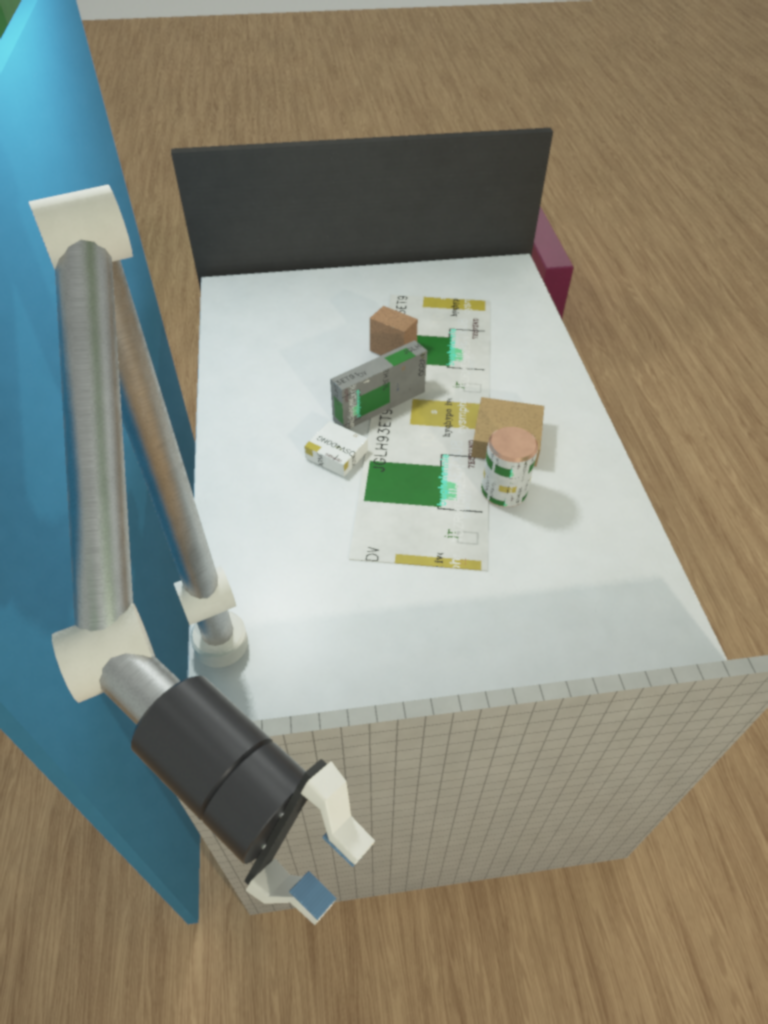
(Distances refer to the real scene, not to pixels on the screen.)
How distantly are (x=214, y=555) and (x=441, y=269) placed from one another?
857 millimetres

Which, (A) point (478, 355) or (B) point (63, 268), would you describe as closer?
(B) point (63, 268)

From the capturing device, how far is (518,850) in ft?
4.256

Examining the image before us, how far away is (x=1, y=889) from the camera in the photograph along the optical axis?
4.636 ft

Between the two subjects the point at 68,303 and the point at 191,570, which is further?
the point at 191,570

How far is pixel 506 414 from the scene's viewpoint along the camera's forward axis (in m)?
1.236

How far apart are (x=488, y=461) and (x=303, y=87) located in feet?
11.713

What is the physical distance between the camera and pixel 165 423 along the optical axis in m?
0.708

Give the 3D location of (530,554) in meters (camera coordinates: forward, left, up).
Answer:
(1.102, -0.220, -0.064)

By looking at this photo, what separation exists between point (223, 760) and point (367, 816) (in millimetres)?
623

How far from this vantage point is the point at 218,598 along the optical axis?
886 mm

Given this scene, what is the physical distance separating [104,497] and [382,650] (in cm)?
53.3

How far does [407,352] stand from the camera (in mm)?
1255

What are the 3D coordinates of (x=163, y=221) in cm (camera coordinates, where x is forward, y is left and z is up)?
(300.3, 90.1, 118.7)

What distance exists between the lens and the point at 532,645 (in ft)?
3.292

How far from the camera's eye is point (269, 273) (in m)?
1.577

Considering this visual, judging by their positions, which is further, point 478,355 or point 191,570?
point 478,355
